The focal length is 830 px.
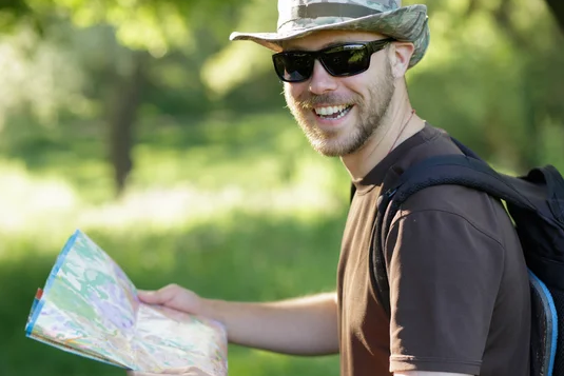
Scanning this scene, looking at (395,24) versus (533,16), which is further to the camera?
(533,16)

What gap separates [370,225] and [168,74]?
2171 centimetres

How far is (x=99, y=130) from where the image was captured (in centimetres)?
3878

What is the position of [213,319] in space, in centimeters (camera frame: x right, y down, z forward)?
(-21, 41, 256)

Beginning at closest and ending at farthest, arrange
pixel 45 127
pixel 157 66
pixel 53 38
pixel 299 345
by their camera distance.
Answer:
pixel 299 345 < pixel 53 38 < pixel 157 66 < pixel 45 127

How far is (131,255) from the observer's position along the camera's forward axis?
9478 mm

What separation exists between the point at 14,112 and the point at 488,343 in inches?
698

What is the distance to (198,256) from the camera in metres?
9.68

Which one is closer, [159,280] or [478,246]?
[478,246]

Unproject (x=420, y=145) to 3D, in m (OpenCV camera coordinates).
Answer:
(0.34, -0.10, 2.06)

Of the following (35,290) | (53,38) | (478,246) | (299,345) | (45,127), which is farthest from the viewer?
(45,127)

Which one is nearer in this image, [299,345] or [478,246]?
[478,246]

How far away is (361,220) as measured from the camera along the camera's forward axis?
213 centimetres

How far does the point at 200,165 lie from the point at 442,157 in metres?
26.6

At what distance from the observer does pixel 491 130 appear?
45.7 feet

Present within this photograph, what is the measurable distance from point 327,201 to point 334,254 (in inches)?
142

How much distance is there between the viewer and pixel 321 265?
888cm

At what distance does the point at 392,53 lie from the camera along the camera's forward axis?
2209 mm

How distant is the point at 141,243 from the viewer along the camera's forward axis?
10.4 m

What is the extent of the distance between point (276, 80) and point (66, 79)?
12.5m

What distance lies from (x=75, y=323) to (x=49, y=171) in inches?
1216

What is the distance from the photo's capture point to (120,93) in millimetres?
20345

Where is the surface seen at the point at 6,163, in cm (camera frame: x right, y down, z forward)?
(-999, -88, 3018)
